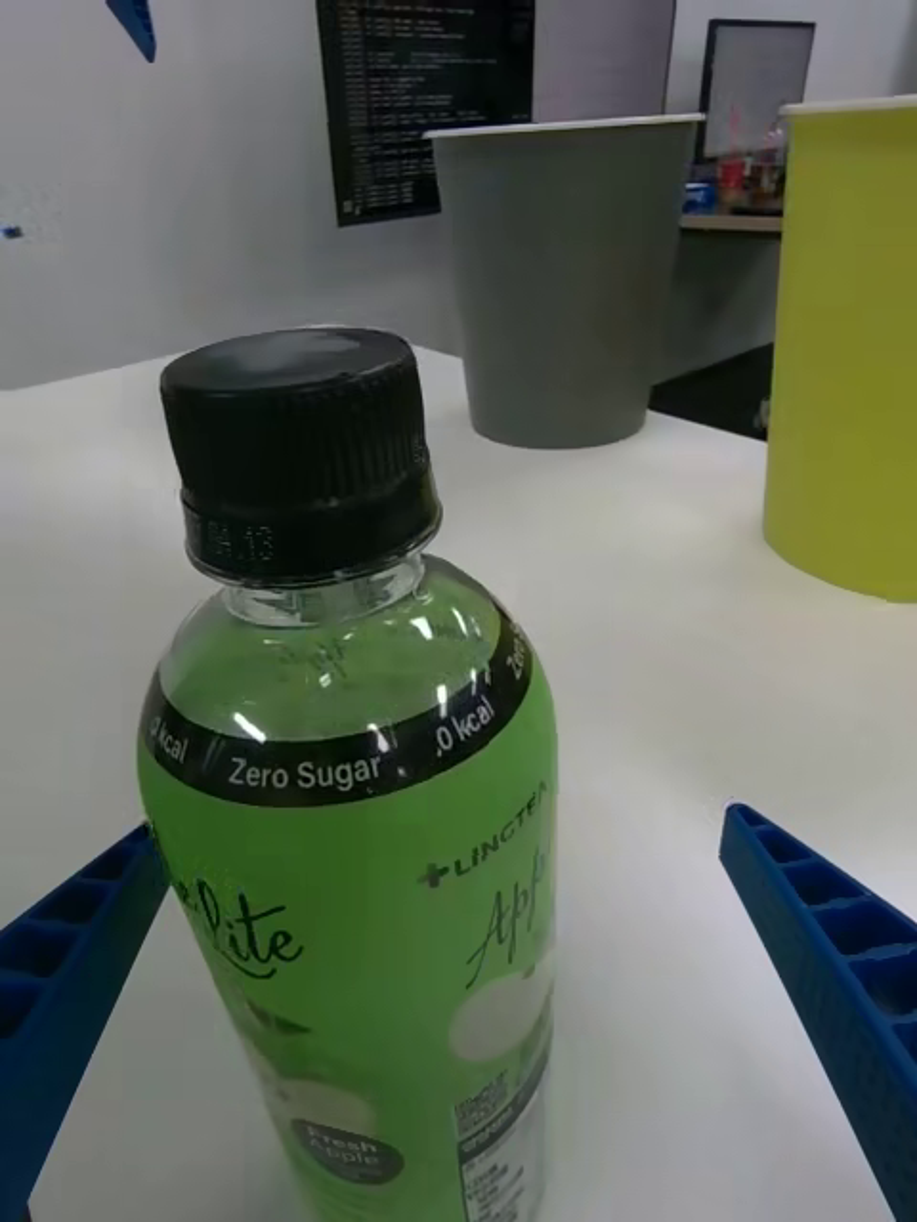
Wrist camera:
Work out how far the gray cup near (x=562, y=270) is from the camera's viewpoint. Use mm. 534 millimetres.
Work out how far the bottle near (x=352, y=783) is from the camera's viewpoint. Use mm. 89 millimetres.
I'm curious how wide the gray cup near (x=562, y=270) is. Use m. 0.163 metres.
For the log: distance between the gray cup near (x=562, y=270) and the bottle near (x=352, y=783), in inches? 20.8 inches.
